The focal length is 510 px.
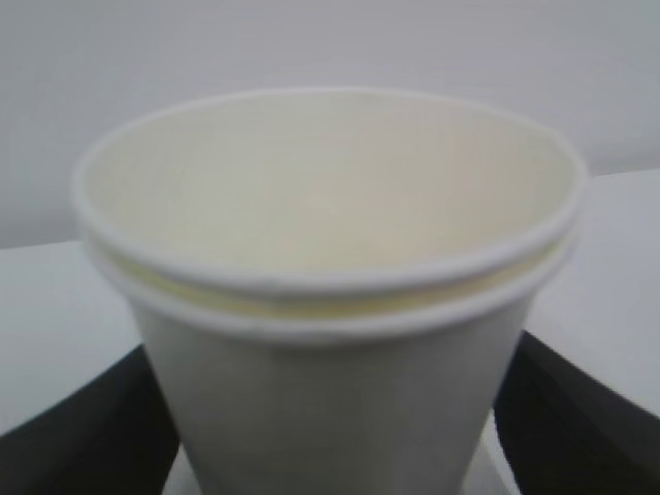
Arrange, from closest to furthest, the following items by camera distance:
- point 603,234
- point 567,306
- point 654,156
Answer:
point 567,306, point 603,234, point 654,156

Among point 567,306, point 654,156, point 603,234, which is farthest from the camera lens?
point 654,156

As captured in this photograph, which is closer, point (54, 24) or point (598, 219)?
point (54, 24)

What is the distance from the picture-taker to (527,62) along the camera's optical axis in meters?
0.23

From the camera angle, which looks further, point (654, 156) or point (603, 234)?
point (654, 156)

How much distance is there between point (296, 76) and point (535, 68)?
0.11 m

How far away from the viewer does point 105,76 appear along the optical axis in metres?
0.19

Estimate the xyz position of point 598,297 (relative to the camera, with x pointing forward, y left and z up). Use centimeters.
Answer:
(17.0, -8.9, -2.2)

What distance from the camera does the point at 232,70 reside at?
0.658ft

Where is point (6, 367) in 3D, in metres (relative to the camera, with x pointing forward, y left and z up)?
(0.139, 0.088, -0.037)

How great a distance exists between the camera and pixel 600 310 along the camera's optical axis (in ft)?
0.54

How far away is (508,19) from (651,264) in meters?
0.12

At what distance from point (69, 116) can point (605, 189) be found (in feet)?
0.78

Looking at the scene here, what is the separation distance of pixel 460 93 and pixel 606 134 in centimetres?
9.3

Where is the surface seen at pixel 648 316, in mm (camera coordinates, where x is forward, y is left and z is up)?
(161, -100, -27)

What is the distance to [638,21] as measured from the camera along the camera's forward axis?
0.23 meters

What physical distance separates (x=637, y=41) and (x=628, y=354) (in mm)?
168

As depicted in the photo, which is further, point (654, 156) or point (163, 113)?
point (654, 156)

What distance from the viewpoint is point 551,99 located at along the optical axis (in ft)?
0.81

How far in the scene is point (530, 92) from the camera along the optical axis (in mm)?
241

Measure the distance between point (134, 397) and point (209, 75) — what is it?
0.483ft

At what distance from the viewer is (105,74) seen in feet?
0.62

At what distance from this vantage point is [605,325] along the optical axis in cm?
15.7
